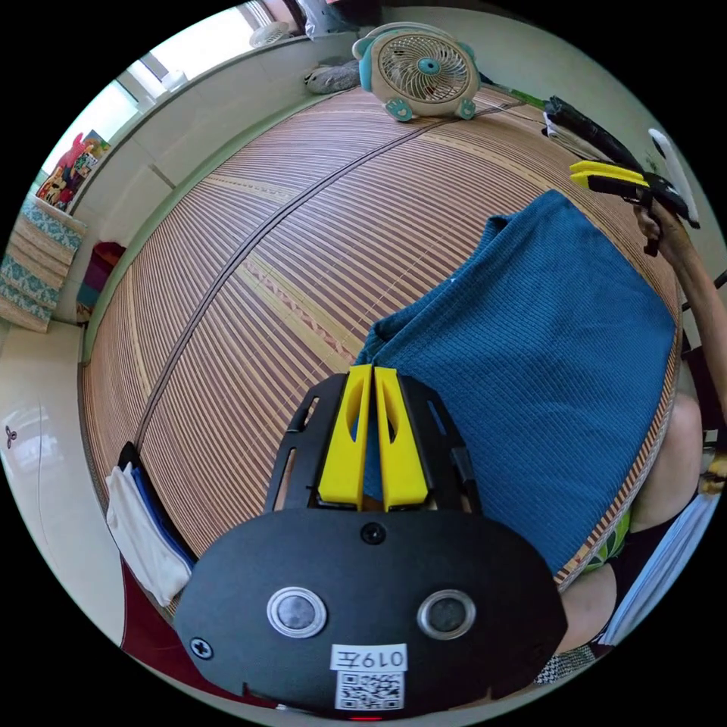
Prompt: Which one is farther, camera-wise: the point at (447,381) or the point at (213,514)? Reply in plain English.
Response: Looking at the point at (447,381) and the point at (213,514), the one further back is the point at (213,514).

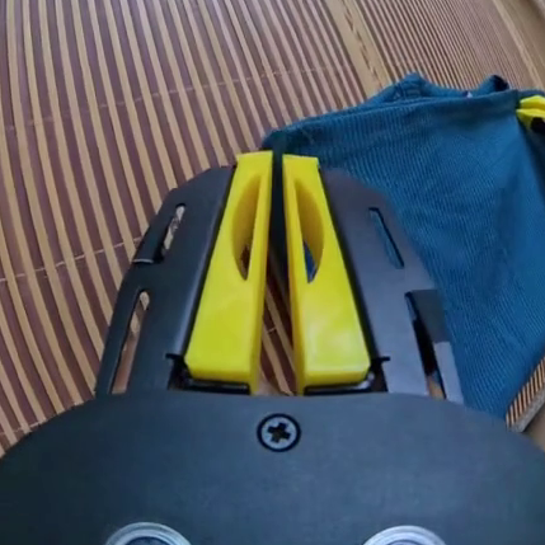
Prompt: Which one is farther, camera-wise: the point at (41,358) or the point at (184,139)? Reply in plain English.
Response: Looking at the point at (41,358) and the point at (184,139), the one further back is the point at (184,139).

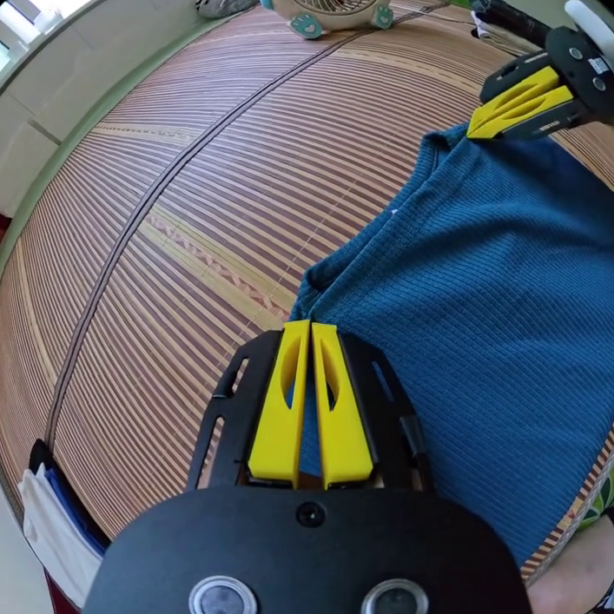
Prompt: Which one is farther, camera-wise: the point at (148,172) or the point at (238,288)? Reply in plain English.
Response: Looking at the point at (148,172) and the point at (238,288), the one further back is the point at (148,172).

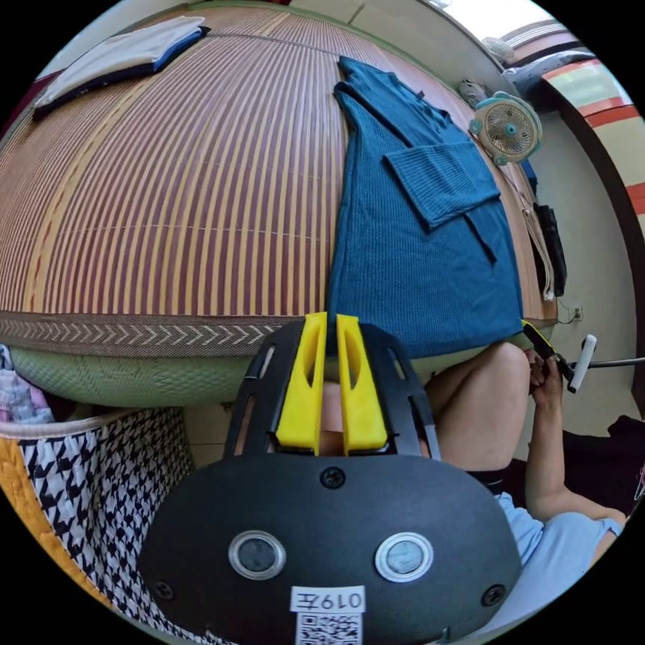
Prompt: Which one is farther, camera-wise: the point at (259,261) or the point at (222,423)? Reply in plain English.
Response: Looking at the point at (259,261) and the point at (222,423), the one further back is the point at (222,423).

